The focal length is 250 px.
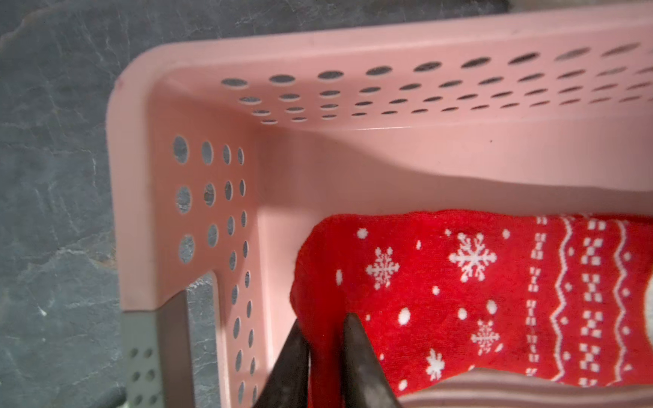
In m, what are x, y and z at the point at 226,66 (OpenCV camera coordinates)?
(-0.027, -0.035, 0.066)

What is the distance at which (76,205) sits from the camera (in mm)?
152

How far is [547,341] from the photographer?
0.445ft

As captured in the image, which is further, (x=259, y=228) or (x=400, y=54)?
(x=259, y=228)

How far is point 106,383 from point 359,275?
179 mm

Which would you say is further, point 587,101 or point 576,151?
point 576,151

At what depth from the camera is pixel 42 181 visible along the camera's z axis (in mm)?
150

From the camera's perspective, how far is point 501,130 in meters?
0.142

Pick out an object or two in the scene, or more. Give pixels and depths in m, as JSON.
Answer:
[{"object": "sock", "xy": [453, 286], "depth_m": 0.131}]

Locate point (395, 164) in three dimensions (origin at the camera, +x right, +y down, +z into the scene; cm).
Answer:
(3.9, -2.2, 14.4)

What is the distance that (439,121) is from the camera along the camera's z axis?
0.452ft

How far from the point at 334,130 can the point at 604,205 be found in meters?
0.160

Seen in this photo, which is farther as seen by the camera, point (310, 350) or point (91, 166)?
point (91, 166)

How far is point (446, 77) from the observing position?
86 millimetres

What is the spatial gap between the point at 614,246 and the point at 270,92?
0.179m

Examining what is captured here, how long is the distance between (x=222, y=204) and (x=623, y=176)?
21.7 centimetres

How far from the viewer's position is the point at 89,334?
161 mm

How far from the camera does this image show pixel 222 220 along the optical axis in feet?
0.345
